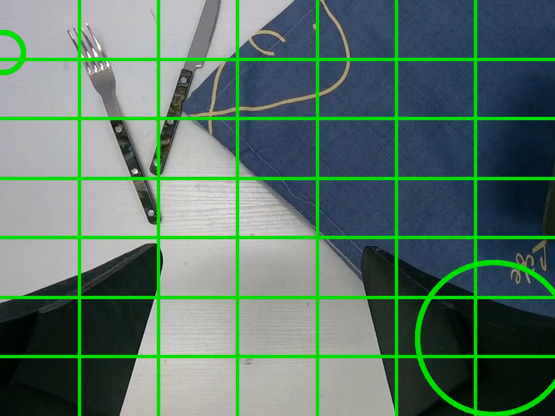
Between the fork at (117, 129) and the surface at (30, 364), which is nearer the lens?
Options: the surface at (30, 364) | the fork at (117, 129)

the surface at (30, 364)

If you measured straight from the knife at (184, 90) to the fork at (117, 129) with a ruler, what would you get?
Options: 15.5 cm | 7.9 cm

7.9 cm

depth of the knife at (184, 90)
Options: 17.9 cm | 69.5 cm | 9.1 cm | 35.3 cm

35.3 cm

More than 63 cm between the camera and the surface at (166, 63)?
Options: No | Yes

No

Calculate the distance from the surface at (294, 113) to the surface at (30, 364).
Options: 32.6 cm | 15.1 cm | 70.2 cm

32.6 cm

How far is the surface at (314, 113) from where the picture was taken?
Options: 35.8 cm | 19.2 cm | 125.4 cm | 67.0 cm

35.8 cm

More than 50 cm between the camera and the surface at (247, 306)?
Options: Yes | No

No

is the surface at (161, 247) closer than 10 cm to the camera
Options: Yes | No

No

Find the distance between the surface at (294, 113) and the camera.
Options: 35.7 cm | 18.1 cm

35.7 cm

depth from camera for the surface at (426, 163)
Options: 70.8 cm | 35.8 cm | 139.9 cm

35.8 cm

